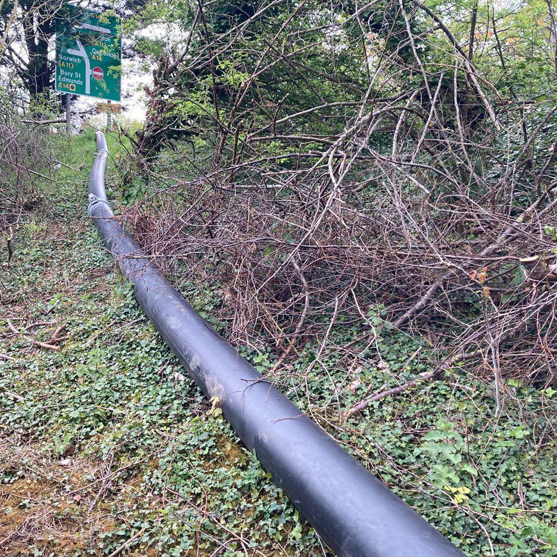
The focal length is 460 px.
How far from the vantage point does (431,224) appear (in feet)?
12.8

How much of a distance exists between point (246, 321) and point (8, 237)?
4.13 m

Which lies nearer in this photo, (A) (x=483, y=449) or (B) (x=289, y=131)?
(A) (x=483, y=449)

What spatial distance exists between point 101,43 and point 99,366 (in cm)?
875

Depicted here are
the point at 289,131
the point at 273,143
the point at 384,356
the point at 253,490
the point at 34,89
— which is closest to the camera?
the point at 253,490

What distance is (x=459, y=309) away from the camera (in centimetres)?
362

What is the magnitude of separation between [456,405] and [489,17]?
3.78 m

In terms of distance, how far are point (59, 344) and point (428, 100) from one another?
184 inches

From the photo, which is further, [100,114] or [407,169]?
[100,114]

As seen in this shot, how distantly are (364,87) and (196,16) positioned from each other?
7.68 ft

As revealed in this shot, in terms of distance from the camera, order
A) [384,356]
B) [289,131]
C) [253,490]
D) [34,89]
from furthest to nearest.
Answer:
1. [34,89]
2. [289,131]
3. [384,356]
4. [253,490]

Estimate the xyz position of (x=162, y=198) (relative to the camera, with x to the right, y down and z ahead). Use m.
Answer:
(-1.46, -1.01, 5.76)

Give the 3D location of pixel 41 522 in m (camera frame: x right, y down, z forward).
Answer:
(-1.21, 1.24, 2.33)

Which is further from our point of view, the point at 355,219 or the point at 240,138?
the point at 240,138

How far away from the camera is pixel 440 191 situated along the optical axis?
491cm

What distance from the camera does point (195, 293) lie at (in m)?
4.36

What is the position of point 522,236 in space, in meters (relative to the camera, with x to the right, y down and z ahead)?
(1.72, -0.29, 3.21)

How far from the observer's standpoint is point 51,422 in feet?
10.1

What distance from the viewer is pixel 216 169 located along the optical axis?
457 cm

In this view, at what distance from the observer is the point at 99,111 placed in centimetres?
1266

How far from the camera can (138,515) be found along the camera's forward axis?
94.3 inches

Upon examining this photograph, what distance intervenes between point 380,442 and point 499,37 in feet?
17.3

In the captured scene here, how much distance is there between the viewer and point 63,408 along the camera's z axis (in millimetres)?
3193
